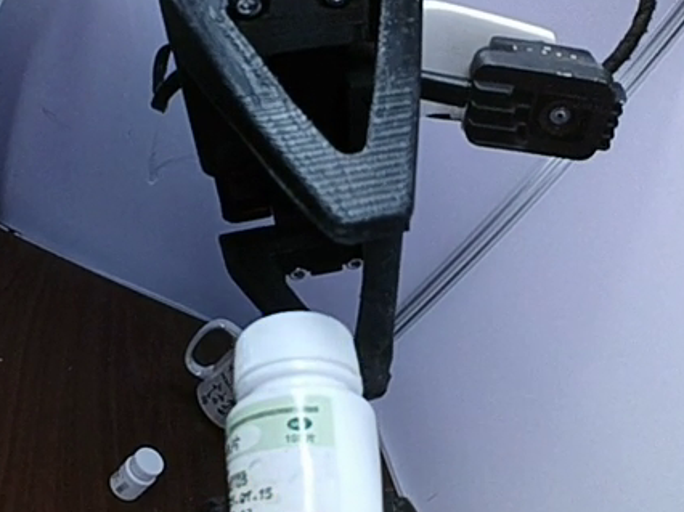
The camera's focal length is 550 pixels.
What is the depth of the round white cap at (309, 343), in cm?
10.8
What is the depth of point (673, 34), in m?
0.741
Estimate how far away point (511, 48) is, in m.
0.157
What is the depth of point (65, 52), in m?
0.586
